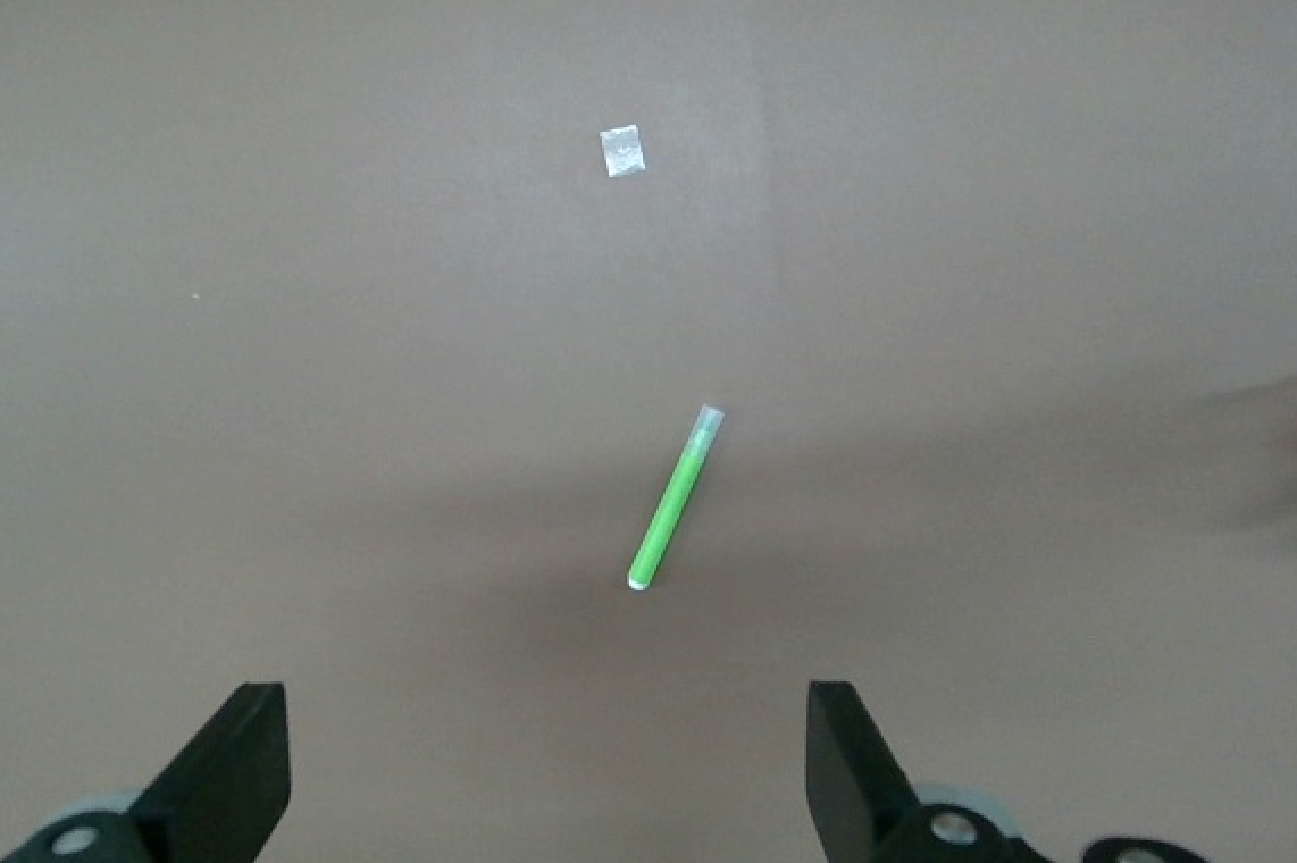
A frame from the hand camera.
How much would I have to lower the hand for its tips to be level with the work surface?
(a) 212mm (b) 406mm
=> b
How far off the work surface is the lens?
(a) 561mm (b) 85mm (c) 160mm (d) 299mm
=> a
